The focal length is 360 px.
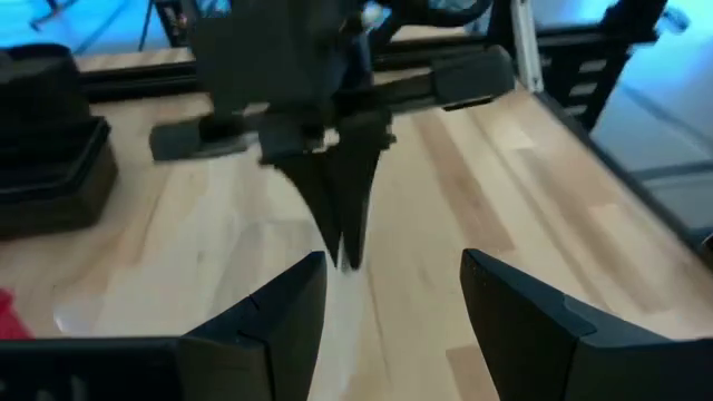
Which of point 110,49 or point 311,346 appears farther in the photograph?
point 110,49

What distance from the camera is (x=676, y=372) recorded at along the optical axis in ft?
0.135

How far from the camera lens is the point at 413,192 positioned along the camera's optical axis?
0.373m

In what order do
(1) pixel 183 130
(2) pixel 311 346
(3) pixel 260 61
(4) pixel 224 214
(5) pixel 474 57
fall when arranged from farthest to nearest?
1. (4) pixel 224 214
2. (1) pixel 183 130
3. (5) pixel 474 57
4. (3) pixel 260 61
5. (2) pixel 311 346

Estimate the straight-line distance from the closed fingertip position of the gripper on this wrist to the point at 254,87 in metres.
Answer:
0.084

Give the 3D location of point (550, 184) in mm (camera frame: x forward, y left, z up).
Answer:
(375, -199, 21)

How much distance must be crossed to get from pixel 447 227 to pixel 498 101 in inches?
10.02

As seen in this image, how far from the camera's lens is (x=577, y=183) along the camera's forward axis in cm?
37.5

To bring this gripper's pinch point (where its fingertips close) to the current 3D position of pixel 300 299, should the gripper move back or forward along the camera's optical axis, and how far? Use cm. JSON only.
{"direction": "back", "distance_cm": 3.5}

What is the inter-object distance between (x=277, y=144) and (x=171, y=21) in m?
2.471

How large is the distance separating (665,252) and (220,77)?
372mm

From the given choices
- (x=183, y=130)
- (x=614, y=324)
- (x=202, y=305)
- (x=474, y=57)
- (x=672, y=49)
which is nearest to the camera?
(x=614, y=324)

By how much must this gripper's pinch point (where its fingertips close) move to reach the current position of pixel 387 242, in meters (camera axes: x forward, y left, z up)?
(0.217, -0.014, -0.015)

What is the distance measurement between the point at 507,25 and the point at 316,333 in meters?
0.595

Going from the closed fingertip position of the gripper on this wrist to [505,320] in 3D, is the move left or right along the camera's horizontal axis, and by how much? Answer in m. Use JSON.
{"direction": "right", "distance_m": 0.022}

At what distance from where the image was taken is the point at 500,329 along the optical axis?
0.081 metres

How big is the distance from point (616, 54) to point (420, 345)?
2.080ft

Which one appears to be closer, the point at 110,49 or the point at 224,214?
the point at 224,214

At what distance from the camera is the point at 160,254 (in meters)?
0.325

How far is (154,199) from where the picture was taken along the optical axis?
0.378m

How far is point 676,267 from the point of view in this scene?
0.297 metres

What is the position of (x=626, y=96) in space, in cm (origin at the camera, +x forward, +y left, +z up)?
(216.6, -161.6, 65.5)

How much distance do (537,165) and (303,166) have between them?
30.8 cm

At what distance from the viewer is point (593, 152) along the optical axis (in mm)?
410

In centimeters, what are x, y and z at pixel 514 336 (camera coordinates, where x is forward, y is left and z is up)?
(7.6, -3.3, -2.8)

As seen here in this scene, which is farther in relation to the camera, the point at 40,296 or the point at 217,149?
the point at 40,296

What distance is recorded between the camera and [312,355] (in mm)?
88
